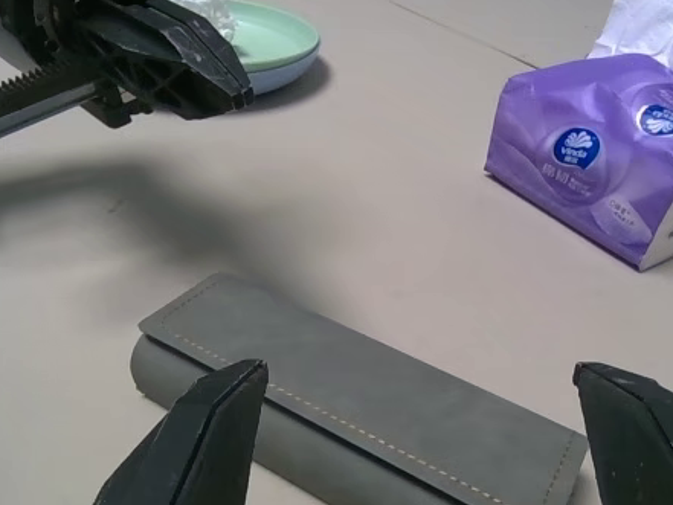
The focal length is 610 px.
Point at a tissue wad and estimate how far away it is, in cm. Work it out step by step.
Location: (606, 142)
Endpoints: (578, 230), (668, 69)
Span in the image = sqrt((668 - 578)**2 + (230 - 69)**2) = 184 px
Physical span ~ 8.9 cm
Depth = focal length * physical span / span in the image = 610 * 8.9 / 184 = 29.5 cm
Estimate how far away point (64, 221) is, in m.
0.304
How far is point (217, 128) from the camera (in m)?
0.397
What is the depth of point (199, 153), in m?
0.369
